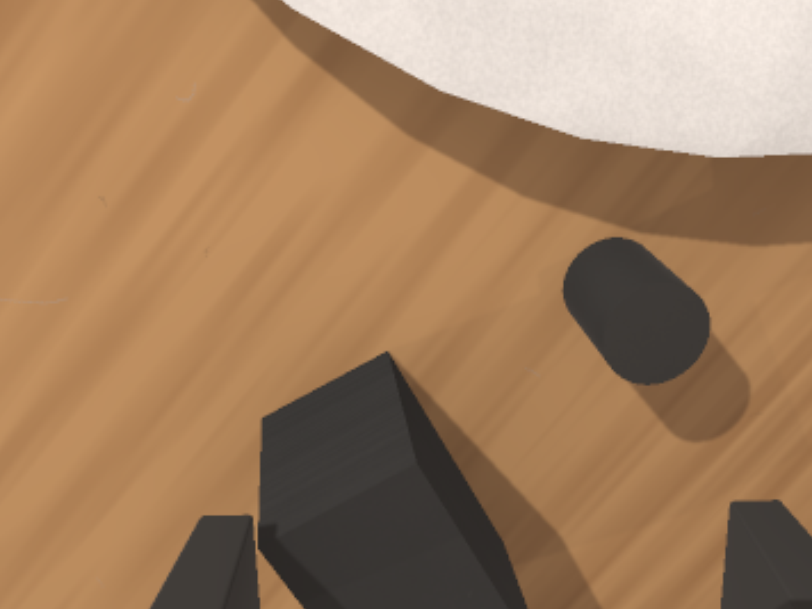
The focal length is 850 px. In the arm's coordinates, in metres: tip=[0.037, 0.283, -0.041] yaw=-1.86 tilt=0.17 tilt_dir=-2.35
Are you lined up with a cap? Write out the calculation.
Cap: at (635, 311)
Spot straight below the gripper: (442, 414)
Gap right in the image: about 0.028 m
Gap up in the image: about 0.029 m
Image right, in the arm's axes = (cos(yaw), sin(yaw)) = (cos(-1.86), sin(-1.86)) = (-0.285, -0.958)
Image up, in the arm's axes = (-sin(yaw), cos(yaw)) = (0.958, -0.285)
Move = gap right * image right + gap up * image up = 0.028 * (-0.285, -0.958) + 0.029 * (0.958, -0.285) = (0.020, -0.035) m
Target = tip + move = (0.037, 0.283) + (0.020, -0.035) = (0.057, 0.248) m
Length of the move = sqrt(0.020^2 + (-0.035)^2) = 0.040 m
Lined up (within 0.02 m)? 0.040 >= 0.02, so no
